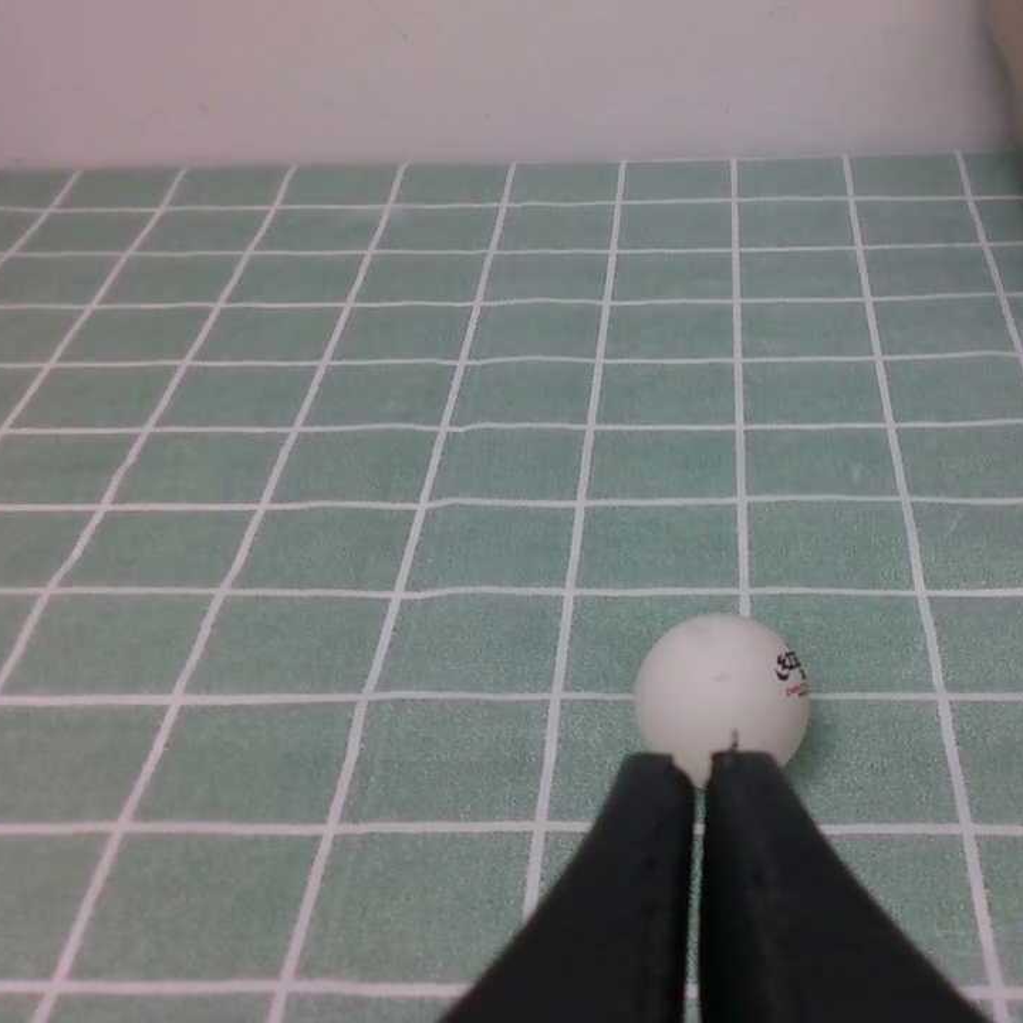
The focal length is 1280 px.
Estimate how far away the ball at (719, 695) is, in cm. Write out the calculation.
True span ≈ 3.8 cm
Edges: (637, 718), (805, 672)
Apparent span = √((805 − 637)² + (718 − 672)²) = 174 px
Distance = focal length × true span / apparent span = 1280 × 3.8 / 174 = 28.0 cm
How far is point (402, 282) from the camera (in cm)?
46.5
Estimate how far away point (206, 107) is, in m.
0.528
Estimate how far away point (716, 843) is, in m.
0.097
